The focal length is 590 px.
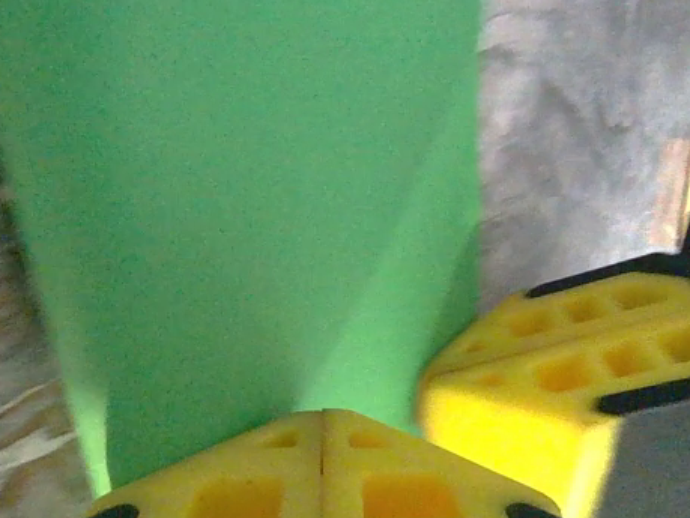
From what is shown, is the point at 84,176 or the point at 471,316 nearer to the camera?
the point at 84,176

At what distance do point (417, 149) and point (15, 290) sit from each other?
7.4 cm

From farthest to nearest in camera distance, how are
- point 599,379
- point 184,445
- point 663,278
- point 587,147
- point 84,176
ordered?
1. point 587,147
2. point 663,278
3. point 599,379
4. point 184,445
5. point 84,176

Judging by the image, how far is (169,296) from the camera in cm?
7.5

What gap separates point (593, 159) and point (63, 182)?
168mm

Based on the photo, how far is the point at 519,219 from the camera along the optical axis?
6.12 inches

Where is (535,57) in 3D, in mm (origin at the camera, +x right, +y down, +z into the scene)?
(45, -48, 140)

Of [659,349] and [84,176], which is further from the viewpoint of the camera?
[659,349]

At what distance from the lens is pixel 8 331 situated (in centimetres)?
6.0

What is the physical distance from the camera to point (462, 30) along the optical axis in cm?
11.3

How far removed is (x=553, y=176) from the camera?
16.7cm

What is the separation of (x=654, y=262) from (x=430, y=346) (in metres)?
0.058

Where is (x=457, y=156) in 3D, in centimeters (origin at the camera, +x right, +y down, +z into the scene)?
(2.3, -2.1, 12.4)

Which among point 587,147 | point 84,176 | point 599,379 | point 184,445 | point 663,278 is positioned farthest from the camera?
point 587,147

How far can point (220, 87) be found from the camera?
0.241ft

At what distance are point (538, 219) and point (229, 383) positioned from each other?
109 millimetres

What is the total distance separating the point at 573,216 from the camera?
0.612 feet

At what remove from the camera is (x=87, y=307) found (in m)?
0.067

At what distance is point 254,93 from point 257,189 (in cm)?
1.3

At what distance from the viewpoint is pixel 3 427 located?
0.063m

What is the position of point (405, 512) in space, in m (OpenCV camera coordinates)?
(0.007, 0.031, 0.075)
